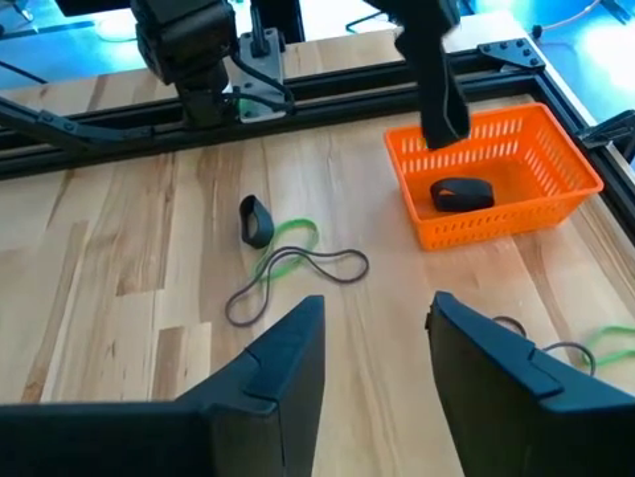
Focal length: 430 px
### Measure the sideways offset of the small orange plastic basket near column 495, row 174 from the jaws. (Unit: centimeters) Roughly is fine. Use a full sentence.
Taken left-right from the claw, the small orange plastic basket near column 495, row 174 is located 14 cm right.

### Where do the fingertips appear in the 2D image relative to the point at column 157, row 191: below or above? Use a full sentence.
In the 2D image, the fingertips are below the point at column 157, row 191.

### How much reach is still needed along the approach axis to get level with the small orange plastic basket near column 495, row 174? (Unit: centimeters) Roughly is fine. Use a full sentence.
Along the tool axis, the small orange plastic basket near column 495, row 174 sits beyond the tool tip by 32 cm.

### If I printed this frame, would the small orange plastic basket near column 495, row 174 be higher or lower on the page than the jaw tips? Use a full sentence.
The small orange plastic basket near column 495, row 174 is higher in the frame.

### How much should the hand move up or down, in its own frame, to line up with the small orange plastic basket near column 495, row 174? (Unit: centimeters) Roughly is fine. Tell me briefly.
Shift 3 cm down.

